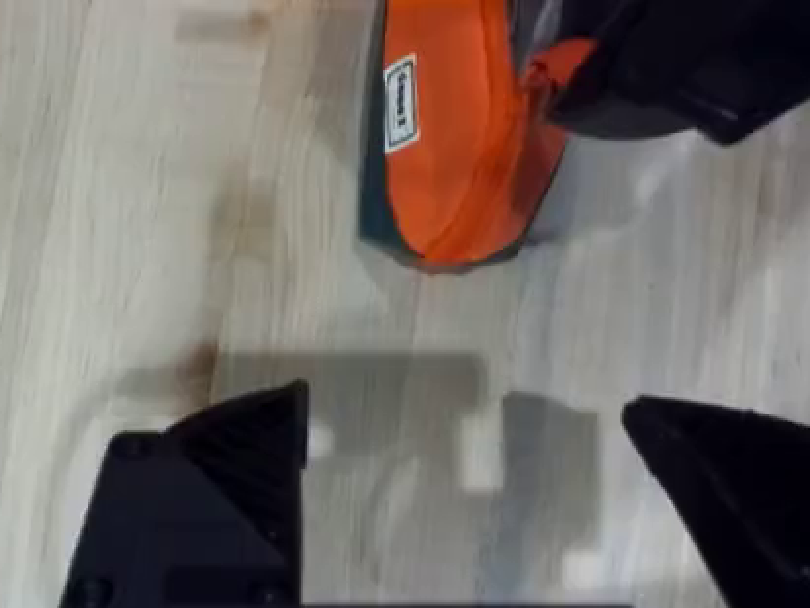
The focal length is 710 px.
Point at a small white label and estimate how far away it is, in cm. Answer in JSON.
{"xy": [400, 75], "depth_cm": 30.2}
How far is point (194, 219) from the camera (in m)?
0.347
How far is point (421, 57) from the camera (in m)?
0.288
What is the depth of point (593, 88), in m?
0.197
